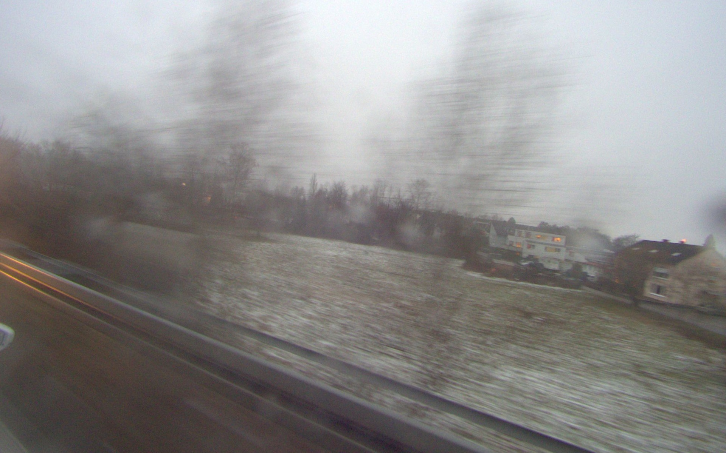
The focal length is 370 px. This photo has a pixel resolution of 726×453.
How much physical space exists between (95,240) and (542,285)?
12963 millimetres

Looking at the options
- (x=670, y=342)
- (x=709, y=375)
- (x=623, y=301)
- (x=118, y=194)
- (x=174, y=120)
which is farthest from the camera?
(x=623, y=301)

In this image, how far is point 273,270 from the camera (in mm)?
7992

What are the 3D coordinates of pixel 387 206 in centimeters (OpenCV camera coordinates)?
(57, -74, 953)

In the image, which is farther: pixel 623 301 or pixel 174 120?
pixel 623 301

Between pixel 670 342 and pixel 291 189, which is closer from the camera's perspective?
pixel 291 189

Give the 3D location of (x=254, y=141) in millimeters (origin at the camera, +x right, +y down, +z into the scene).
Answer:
(-2179, -1810, 7362)

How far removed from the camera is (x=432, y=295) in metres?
10.2

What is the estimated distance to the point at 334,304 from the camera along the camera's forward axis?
1170 inches

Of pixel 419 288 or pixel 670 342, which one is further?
pixel 670 342

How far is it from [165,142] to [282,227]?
3.17 m

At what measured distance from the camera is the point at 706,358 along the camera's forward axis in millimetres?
31158

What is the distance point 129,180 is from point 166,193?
5.13m

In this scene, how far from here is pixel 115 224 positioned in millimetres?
10079

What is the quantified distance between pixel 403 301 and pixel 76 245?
1115 cm

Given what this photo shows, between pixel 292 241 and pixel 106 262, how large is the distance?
6296mm

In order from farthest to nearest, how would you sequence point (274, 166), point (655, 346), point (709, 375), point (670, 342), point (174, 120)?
point (670, 342) → point (655, 346) → point (709, 375) → point (174, 120) → point (274, 166)

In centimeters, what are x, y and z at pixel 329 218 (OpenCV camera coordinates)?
(-93, -45, 983)

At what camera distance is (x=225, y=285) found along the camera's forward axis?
7.94 m

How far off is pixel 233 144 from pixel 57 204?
27.1ft

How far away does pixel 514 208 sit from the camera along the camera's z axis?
26.0 feet

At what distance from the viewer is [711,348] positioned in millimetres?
35120

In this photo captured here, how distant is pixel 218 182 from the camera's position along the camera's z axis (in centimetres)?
752
